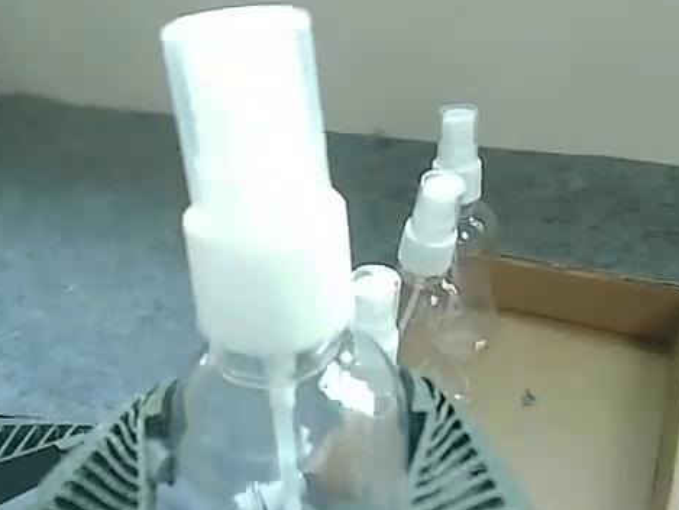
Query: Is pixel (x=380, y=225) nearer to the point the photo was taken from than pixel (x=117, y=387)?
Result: No
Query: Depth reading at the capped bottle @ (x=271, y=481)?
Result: 103 millimetres
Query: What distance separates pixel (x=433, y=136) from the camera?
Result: 522 millimetres
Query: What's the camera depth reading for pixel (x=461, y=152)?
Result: 290 millimetres
